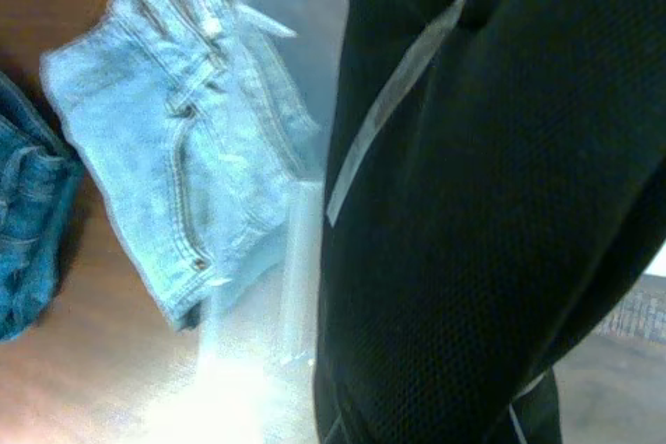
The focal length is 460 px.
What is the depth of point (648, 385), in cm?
24.5
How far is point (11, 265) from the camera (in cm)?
41.5
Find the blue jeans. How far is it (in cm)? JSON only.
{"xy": [16, 170], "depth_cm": 39.4}
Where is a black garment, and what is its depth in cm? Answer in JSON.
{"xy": [554, 137], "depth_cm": 5.7}
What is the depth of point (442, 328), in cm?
6.2
